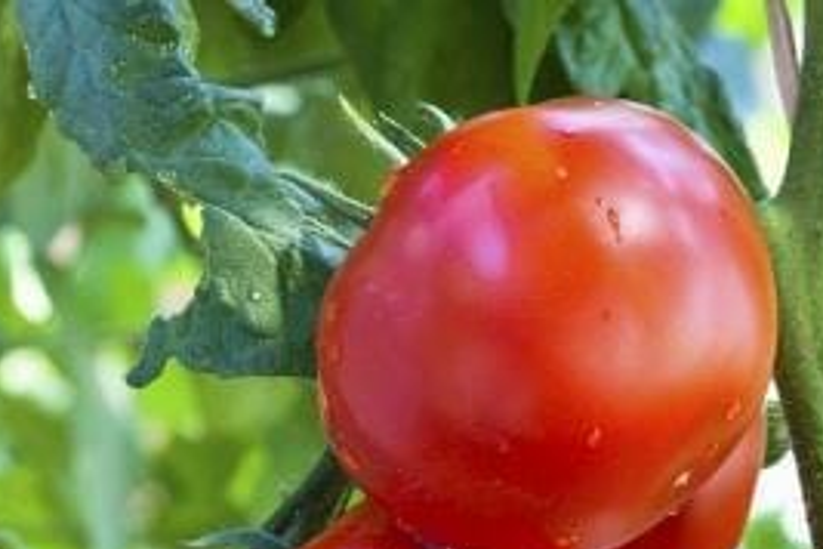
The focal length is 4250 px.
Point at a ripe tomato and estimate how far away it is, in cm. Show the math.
Pixel: (550, 331)
Opposite edges: (386, 507), (710, 155)
Span in the image = √((710 - 386)² + (507 - 155)²) = 478 px
True span ≈ 7.1 cm
Distance = focal length × true span / span in the image = 4250 × 7.1 / 478 = 63.1 cm
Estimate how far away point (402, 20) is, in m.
0.800
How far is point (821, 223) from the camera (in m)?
0.669
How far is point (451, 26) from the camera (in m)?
0.802
